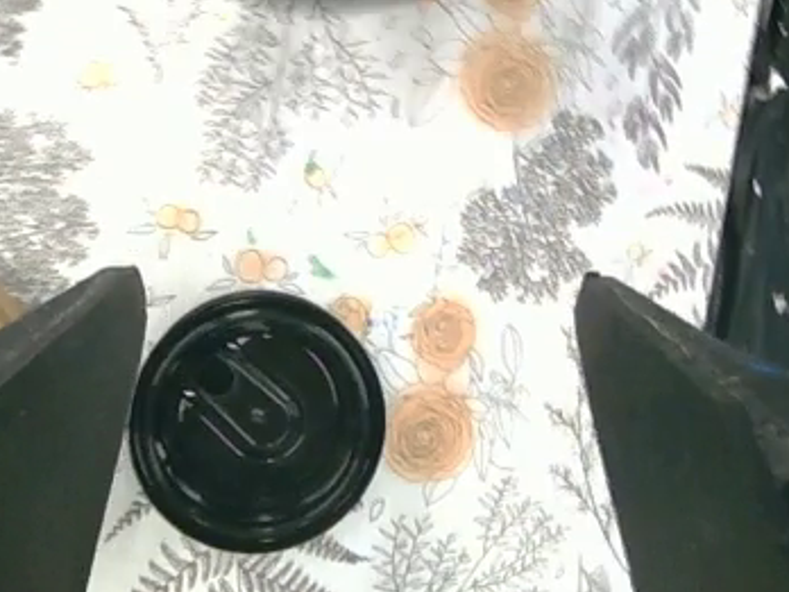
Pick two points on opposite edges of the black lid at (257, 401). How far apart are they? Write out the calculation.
Real size: about 8.9 cm
Opposite edges: (257, 291), (257, 550)
Size in the image = 550 - 291 = 259 px
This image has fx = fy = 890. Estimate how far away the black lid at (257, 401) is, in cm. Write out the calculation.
Depth = focal length * real size / size in the image = 890 * 8.9 / 259 = 30.6 cm
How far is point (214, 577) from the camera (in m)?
0.343
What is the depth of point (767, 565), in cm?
7.8
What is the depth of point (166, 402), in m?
0.311
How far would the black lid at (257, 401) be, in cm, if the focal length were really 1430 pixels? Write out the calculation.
Depth = focal length * real size / size in the image = 1430 * 8.9 / 259 = 49.1 cm
